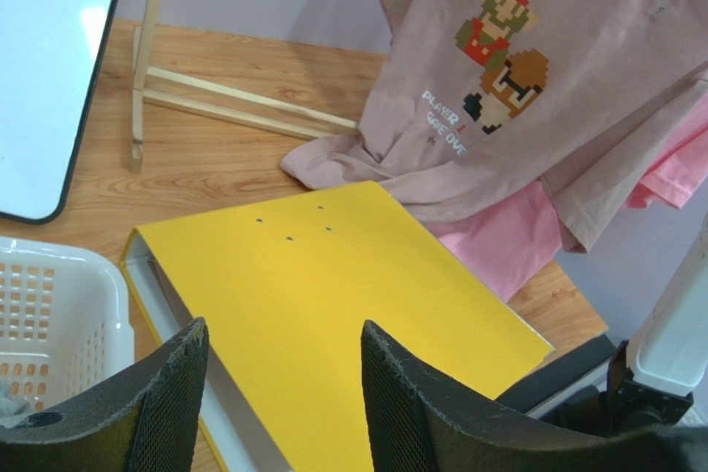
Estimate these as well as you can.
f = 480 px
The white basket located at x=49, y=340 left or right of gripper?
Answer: left
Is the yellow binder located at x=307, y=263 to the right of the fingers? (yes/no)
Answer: yes
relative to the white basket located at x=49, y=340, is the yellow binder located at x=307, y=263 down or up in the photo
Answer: up
